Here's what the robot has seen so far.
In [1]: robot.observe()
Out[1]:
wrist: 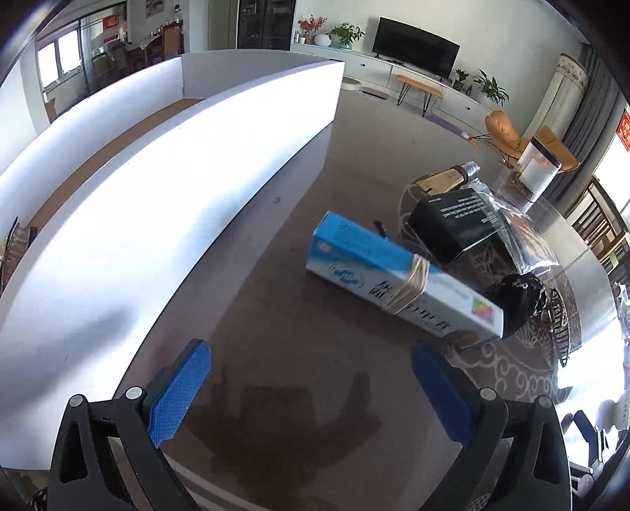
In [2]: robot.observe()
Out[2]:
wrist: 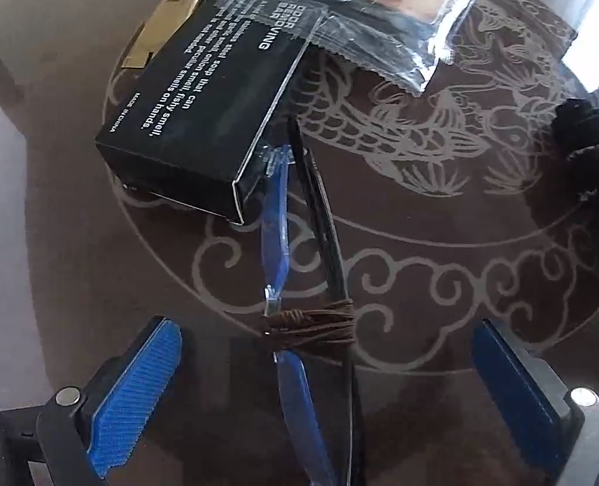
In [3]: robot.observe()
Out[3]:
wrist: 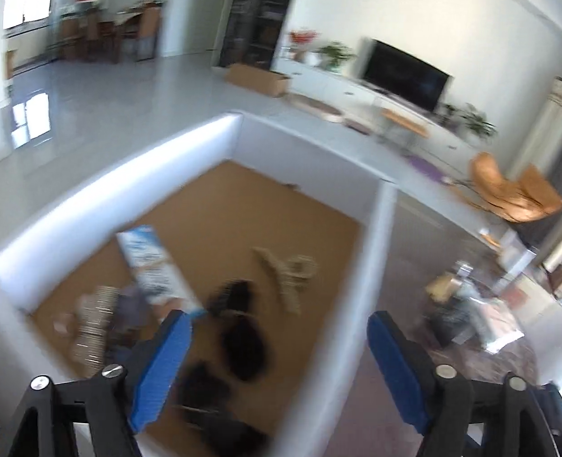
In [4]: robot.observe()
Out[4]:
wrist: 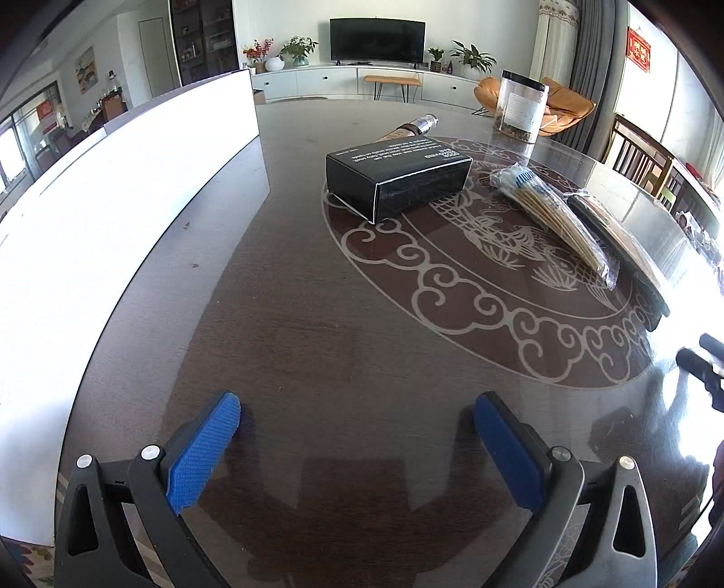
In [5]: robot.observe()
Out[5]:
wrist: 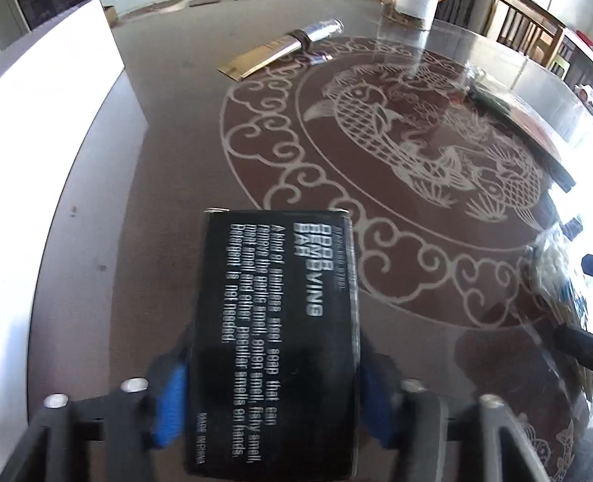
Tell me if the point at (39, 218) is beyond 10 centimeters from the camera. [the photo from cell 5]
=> Yes
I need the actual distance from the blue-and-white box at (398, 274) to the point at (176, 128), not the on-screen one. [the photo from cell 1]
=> About 13.4 centimeters
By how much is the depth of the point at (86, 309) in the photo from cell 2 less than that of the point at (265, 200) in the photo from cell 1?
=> 7.0 centimeters
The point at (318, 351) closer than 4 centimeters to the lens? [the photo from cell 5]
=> No
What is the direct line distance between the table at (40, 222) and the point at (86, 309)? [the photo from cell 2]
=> About 5.4 centimeters
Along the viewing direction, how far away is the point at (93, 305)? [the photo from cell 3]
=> About 24.2 centimeters
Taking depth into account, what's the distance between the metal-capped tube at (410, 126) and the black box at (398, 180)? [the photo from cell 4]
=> About 16.6 centimeters
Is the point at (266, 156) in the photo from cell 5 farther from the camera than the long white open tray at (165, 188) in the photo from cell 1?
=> Yes
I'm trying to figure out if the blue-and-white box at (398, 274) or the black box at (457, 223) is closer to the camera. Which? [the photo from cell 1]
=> The blue-and-white box
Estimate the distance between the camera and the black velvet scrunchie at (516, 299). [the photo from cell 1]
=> About 12.7 centimeters
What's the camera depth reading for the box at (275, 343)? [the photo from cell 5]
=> About 9.2 centimeters
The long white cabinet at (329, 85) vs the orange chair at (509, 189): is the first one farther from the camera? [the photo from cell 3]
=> Yes
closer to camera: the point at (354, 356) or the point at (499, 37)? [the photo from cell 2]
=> The point at (354, 356)
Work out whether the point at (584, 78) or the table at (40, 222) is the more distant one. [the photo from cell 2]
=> The point at (584, 78)
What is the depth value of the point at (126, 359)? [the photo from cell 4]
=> About 12.8 centimeters
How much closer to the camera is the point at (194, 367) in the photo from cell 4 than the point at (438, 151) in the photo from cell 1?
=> 18.7 centimeters
